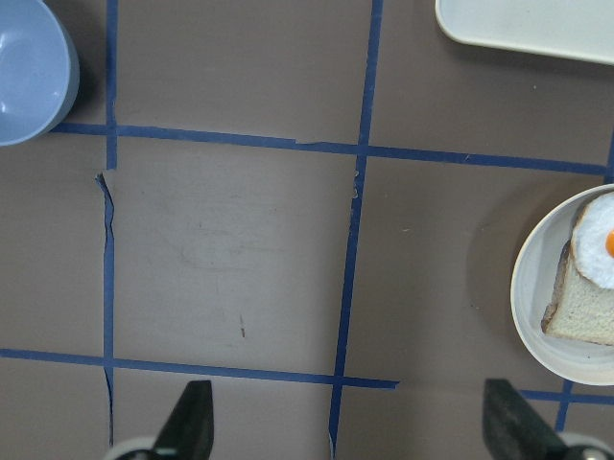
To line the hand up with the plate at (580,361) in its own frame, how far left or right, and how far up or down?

Right: 26.0 centimeters and down: 10.7 centimeters

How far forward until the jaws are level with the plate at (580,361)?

28.1 centimeters

